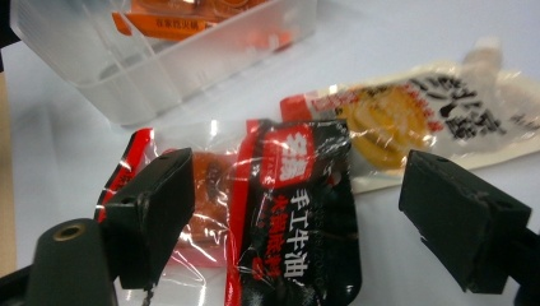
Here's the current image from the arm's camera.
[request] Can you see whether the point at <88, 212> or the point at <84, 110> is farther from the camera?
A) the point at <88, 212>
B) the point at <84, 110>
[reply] B)
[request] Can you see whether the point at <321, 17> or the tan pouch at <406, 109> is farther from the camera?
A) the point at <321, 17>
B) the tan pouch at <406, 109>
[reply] A)
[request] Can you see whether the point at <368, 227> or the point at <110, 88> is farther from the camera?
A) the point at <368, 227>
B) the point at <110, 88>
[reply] B)
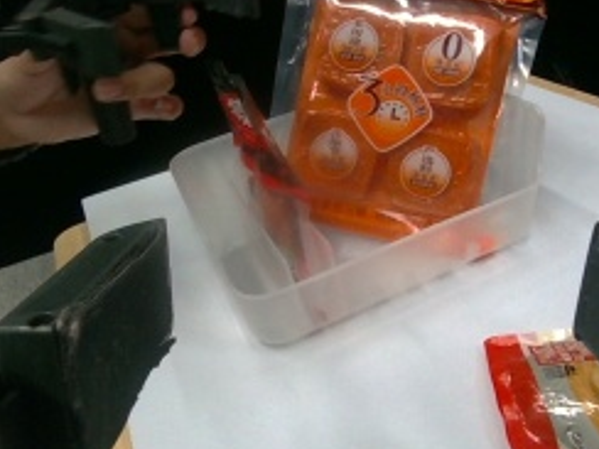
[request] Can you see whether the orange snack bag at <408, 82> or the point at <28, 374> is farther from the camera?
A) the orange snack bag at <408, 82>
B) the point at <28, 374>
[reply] A)
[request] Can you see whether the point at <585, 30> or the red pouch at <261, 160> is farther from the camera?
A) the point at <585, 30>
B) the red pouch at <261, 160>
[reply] A)
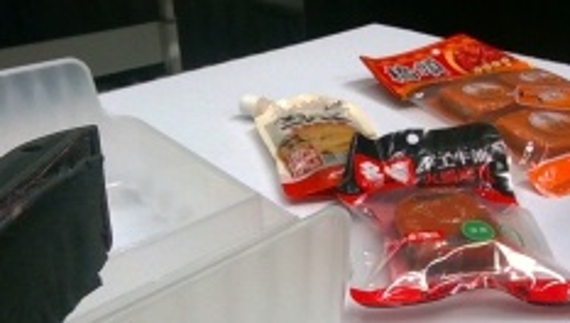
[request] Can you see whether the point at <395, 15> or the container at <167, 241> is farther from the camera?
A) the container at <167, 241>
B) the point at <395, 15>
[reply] B)
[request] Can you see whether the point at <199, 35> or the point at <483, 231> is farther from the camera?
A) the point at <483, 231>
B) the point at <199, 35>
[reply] B)
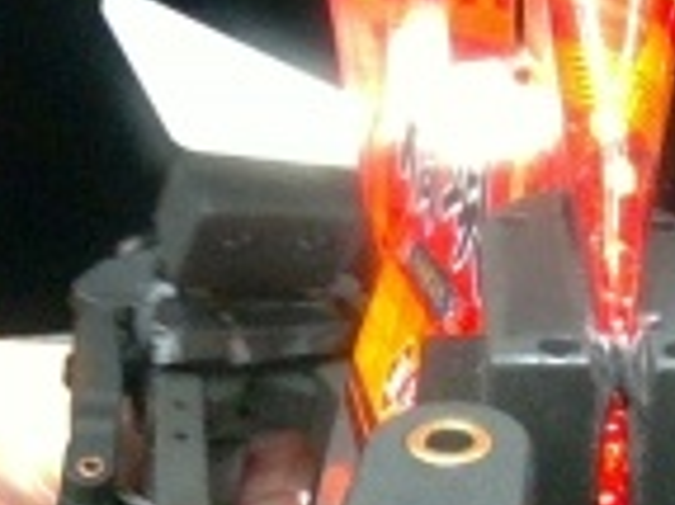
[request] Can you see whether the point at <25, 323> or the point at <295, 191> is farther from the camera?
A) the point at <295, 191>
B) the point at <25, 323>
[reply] B)
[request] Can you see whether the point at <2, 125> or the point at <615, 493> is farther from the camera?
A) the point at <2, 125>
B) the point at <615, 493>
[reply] A)
